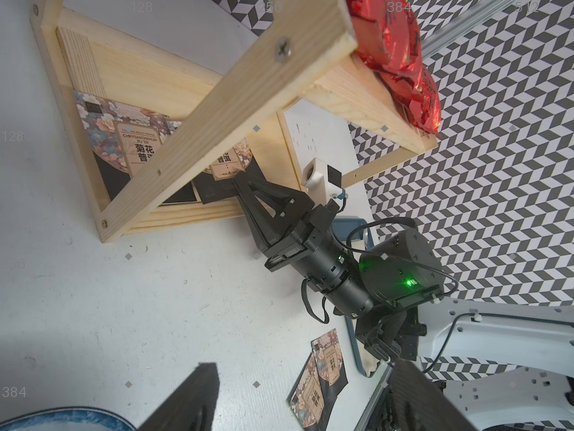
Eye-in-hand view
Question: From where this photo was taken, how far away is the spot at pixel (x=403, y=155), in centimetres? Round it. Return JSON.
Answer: {"estimate_cm": 32}

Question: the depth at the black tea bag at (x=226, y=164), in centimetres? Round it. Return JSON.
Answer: {"estimate_cm": 28}

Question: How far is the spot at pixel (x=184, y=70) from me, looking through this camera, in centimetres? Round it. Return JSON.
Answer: {"estimate_cm": 32}

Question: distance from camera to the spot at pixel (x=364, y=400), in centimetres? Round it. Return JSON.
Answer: {"estimate_cm": 44}

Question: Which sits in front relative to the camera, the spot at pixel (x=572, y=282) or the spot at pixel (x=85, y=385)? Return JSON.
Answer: {"estimate": "spot at pixel (x=85, y=385)"}

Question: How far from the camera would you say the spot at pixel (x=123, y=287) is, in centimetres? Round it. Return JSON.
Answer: {"estimate_cm": 21}

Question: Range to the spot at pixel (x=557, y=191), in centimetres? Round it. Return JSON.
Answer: {"estimate_cm": 54}

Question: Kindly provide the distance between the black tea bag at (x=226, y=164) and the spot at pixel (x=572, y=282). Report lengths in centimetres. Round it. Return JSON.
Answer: {"estimate_cm": 79}

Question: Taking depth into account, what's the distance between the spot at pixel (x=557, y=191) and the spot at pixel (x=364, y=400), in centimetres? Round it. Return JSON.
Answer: {"estimate_cm": 62}

